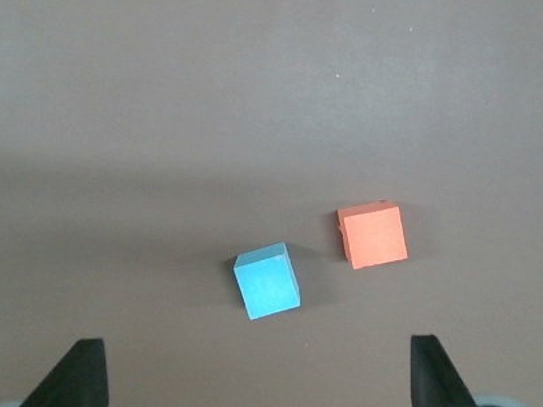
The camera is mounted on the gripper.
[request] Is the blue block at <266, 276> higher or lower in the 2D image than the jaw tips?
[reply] higher
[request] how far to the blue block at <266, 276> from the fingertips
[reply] 40.9 centimetres
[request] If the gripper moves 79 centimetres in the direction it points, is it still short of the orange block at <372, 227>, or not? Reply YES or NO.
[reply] NO
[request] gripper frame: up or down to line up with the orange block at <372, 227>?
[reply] down
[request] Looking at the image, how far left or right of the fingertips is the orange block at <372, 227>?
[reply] right 10.0 centimetres
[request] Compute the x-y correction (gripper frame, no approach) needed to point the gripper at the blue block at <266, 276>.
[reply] left 1.6 centimetres; down 11.9 centimetres
